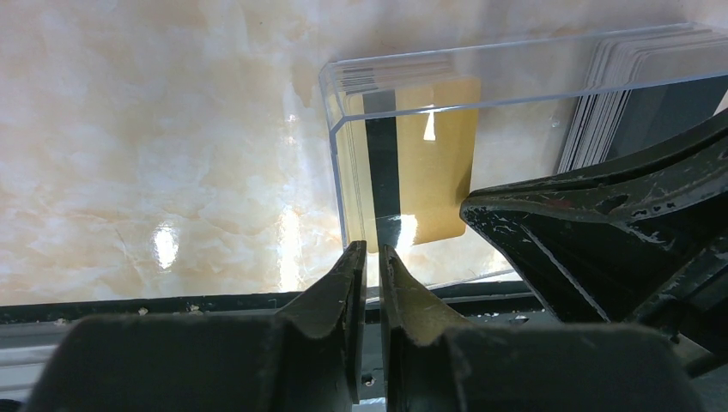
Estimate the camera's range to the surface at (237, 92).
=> Approximately 16.6 cm.
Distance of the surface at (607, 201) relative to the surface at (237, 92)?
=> Looks like 15.0 cm.
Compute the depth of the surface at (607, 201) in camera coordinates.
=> Depth: 10.8 cm.
